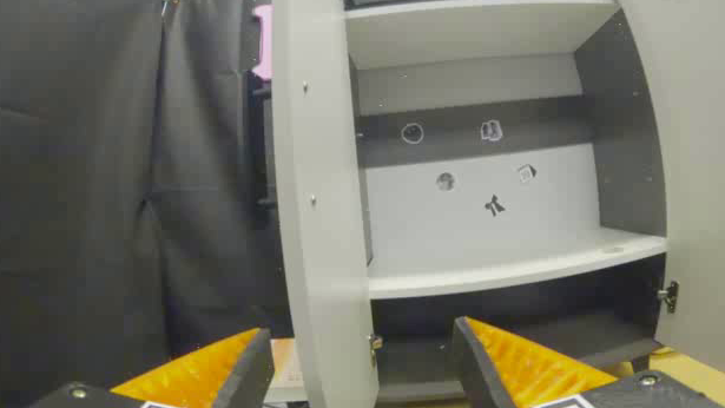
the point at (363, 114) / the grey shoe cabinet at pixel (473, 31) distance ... 30.5 cm.
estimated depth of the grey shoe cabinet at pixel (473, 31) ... 59.0 cm.
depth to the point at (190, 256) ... 105.6 cm.
